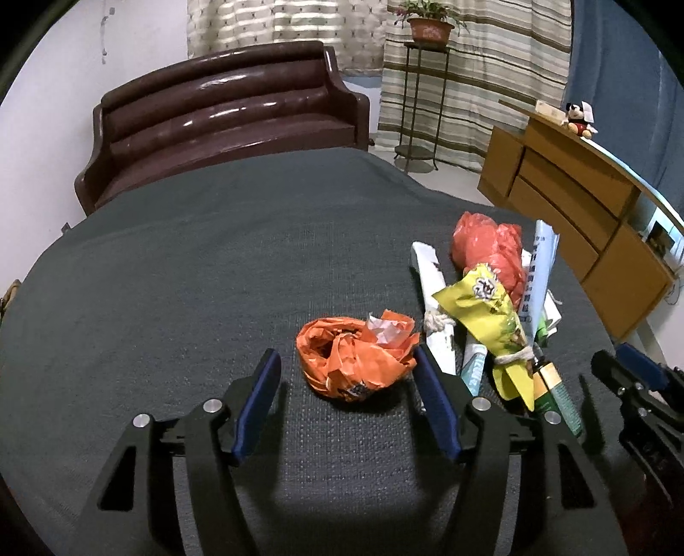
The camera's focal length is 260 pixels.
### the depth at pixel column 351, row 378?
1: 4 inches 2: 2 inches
1

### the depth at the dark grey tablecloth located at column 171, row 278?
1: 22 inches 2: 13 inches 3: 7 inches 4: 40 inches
3

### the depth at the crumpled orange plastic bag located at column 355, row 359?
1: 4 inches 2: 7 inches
1

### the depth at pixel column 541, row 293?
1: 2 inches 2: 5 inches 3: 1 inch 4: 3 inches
2

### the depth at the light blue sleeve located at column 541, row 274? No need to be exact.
5 inches

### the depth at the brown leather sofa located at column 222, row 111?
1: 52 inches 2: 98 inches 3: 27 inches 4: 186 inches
1

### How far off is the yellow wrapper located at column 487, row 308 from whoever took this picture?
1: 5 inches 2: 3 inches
1

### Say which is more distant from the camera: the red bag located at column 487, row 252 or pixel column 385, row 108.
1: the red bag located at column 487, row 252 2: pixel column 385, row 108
2

